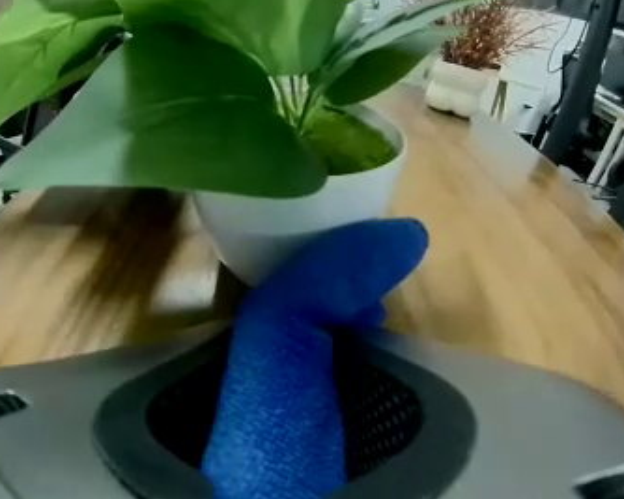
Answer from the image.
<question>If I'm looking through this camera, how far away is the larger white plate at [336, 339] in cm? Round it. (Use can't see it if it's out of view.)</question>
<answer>can't see it</answer>
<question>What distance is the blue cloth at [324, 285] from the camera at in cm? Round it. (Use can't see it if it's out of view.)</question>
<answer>10 cm</answer>
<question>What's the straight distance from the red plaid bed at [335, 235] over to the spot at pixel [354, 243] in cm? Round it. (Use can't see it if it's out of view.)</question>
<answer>can't see it</answer>
